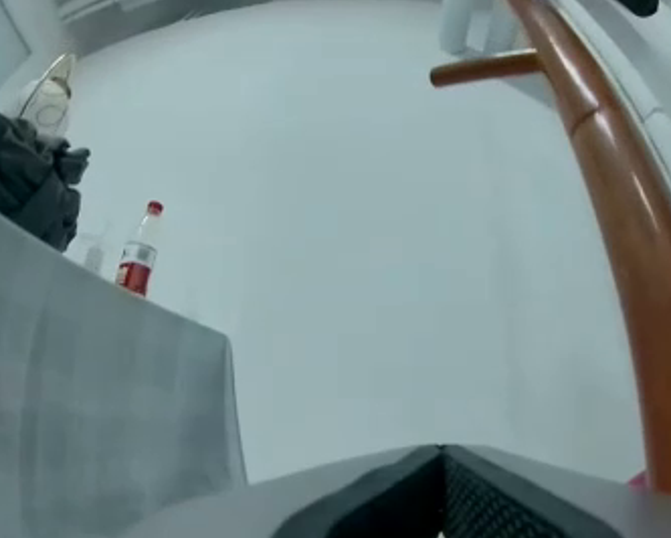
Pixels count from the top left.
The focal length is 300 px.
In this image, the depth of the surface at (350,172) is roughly 68.0 cm.
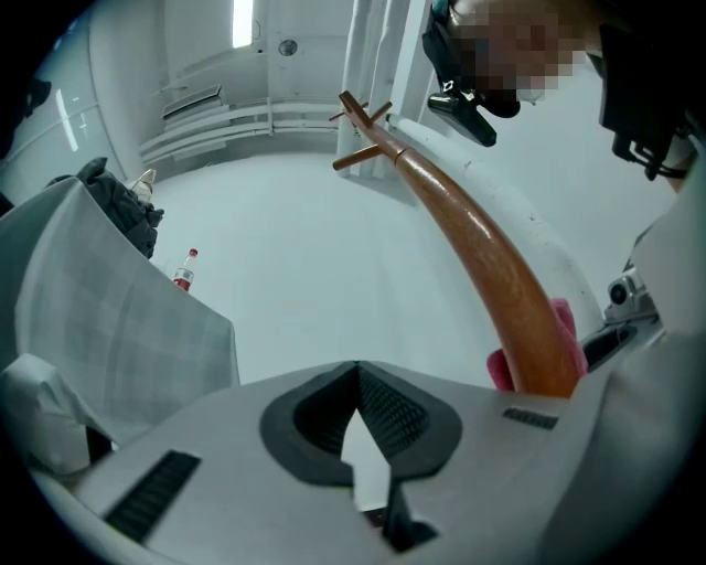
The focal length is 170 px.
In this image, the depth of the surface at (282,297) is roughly 51.0 cm.
